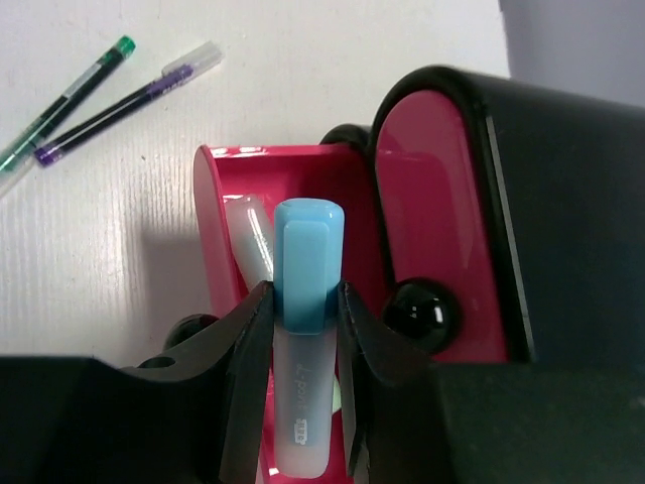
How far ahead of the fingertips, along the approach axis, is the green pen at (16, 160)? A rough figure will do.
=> 0.09 meters
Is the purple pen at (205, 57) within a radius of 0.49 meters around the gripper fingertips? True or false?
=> true
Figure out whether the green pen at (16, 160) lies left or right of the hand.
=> left
